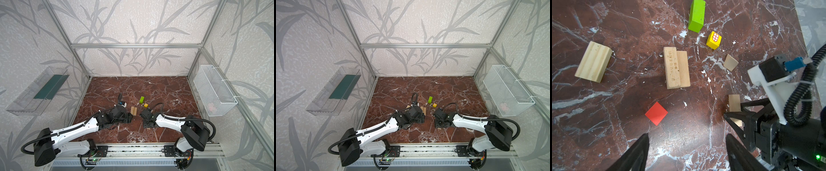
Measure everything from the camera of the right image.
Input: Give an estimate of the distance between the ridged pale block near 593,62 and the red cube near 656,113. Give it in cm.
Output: 13.2 cm
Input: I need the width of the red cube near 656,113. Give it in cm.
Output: 3.0 cm
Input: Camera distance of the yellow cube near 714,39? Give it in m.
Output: 0.240 m
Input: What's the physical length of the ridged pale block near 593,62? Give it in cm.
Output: 6.0 cm
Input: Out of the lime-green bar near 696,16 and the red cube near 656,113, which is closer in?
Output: The red cube
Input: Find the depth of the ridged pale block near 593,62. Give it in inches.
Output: 6.3 in
